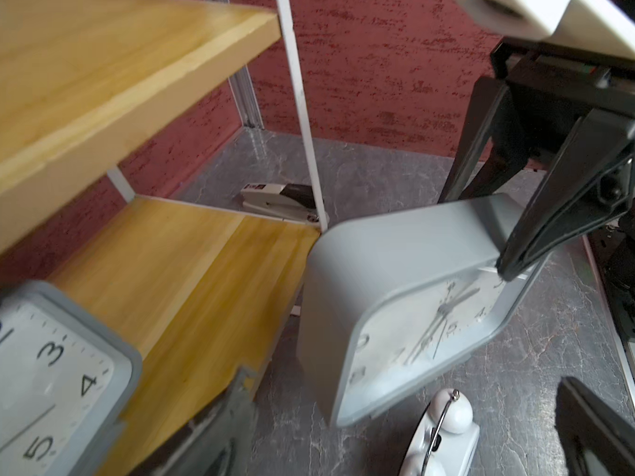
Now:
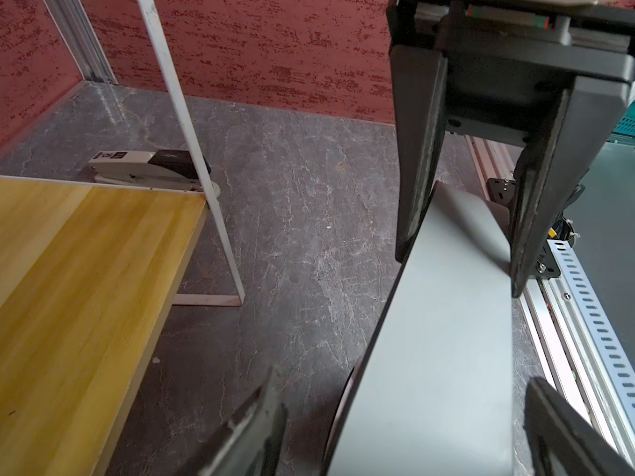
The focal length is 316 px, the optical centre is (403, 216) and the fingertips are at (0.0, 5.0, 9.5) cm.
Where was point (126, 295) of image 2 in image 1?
[259, 304]
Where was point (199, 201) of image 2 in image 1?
[315, 232]
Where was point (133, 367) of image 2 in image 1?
[260, 362]
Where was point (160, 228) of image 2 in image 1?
[286, 253]
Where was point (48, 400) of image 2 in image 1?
[206, 377]
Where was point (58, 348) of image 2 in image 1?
[215, 337]
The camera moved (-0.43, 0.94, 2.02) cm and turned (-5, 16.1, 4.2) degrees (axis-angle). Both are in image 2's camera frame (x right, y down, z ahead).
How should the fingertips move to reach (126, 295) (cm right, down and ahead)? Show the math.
Match in image 1: (259, 304)
Lens distortion: small
Without the rotation = (259, 304) rotated by (5, -16.1, -4.2) degrees = (146, 304)
Disparity in x = 146 - 126 = 20 px
Pixels from centre = 146 - 403 = -257 px
Depth = (focal length * move right - pixels from centre * move ahead) / disparity = (316 * (-0.43) - (-257) * 2.02) / 20 = (-135.88 - (-519.14)) / 20 = 383.26 / 20 = 19.2 cm
Right of the camera ≈ -16.9 cm
Down from the camera ≈ 4.5 cm
Offset = (right, down, depth) - fingertips = (-16.9, 4.5, 19.2) - (0.0, 5.0, 9.5) = (-16.9, -0.5, 9.7) cm
Is that point where the fingertips would close? no
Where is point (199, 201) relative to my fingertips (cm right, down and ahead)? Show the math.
Match in image 1: (315, 232)
Lens distortion: small, but non-square pixels can throw off triangulation
Estimated depth ≈ 24.6 cm
Right of the camera = (x - centre x) * depth / focal length = (199 - 403) * 24.6 / 316 = -15.9 cm
Down from the camera = (y - centre y) * depth / focal length = (201 - 216) * 24.6 / 316 = -1.2 cm
Offset = (right, down, depth) - fingertips = (-15.9, -1.2, 24.6) - (0.0, 5.0, 9.5) = (-15.9, -6.2, 15.1) cm
Is that point where the fingertips would close? no
